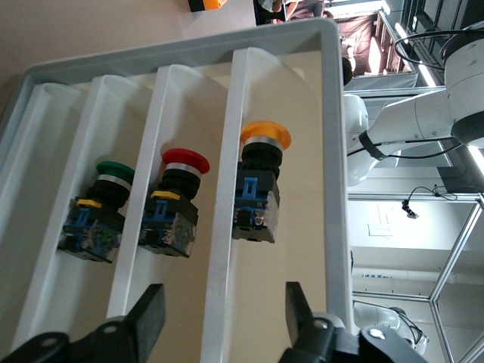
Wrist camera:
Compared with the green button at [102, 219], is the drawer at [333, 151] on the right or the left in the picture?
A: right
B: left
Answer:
A
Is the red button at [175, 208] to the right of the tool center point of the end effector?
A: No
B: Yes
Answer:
A
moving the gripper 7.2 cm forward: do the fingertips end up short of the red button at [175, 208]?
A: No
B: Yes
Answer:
A
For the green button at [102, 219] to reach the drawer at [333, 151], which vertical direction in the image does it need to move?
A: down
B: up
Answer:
B
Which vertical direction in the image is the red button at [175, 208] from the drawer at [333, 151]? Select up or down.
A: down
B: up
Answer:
A
